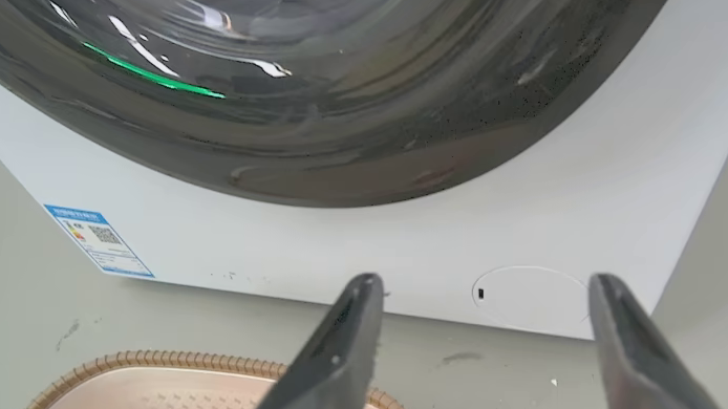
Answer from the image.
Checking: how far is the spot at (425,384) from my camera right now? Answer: 518 mm
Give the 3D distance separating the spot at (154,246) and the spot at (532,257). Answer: 393 mm
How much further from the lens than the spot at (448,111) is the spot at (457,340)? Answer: 241 mm
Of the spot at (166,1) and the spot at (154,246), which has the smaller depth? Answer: the spot at (166,1)
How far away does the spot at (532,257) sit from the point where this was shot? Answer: 420 mm
